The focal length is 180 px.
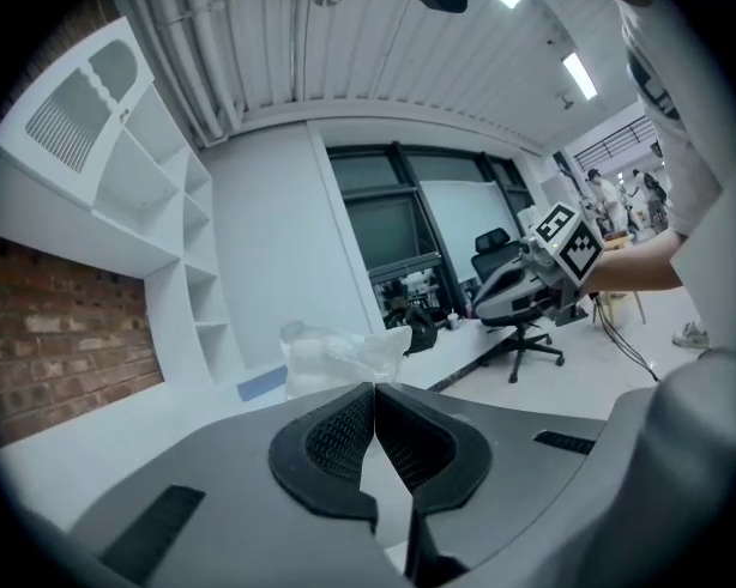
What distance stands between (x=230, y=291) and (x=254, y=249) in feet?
1.077

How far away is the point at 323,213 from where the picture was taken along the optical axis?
1.285 metres

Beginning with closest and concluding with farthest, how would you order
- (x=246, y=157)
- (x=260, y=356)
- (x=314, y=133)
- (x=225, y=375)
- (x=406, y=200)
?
(x=225, y=375) < (x=260, y=356) < (x=246, y=157) < (x=314, y=133) < (x=406, y=200)

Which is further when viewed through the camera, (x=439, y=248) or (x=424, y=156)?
(x=424, y=156)

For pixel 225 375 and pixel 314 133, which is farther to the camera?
pixel 314 133

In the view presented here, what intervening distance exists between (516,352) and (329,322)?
165.2 centimetres

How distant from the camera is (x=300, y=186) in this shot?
126.7 cm

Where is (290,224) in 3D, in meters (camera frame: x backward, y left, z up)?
(-1.213, 0.558, 0.502)

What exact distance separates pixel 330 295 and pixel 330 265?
211 mm

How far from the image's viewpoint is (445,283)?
72.63 inches

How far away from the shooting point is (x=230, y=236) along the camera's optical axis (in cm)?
109.4

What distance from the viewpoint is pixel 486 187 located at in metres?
2.258

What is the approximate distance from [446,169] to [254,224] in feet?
8.305

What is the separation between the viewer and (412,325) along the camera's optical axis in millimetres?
1358

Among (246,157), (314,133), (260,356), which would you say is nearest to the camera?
(260,356)

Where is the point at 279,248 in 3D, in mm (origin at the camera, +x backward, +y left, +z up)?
(-1174, 610, 316)

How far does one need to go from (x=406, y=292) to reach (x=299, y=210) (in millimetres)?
1193

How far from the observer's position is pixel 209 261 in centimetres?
76.3

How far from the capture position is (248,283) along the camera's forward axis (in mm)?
1093

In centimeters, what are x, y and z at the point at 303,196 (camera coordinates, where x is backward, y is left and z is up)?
(-126.4, 49.3, 74.7)

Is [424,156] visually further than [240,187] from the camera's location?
Yes

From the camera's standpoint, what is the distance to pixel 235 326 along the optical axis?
3.396 feet

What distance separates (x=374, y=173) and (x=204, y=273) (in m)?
1.970
